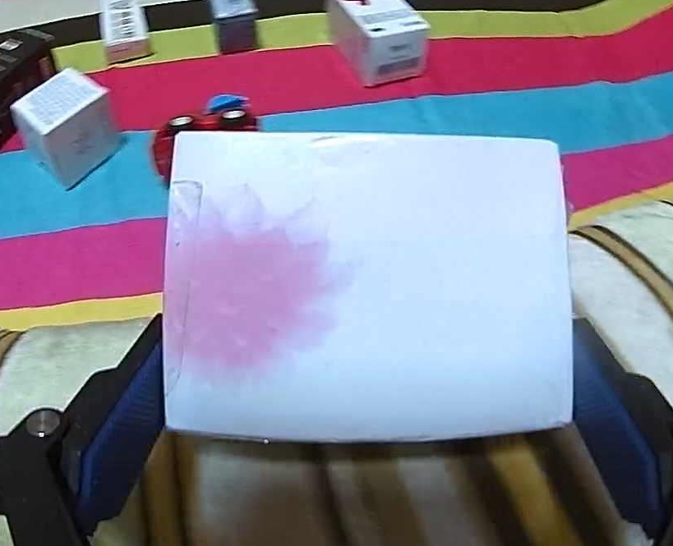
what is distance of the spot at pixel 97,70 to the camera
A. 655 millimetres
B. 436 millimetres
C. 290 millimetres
C
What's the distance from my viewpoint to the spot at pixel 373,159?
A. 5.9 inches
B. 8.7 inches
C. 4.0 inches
C
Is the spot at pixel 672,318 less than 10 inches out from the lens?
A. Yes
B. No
A
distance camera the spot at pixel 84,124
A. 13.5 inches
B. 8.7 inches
B
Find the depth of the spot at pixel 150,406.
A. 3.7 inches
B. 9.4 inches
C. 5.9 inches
A
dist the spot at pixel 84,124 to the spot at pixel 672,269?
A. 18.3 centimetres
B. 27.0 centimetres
B
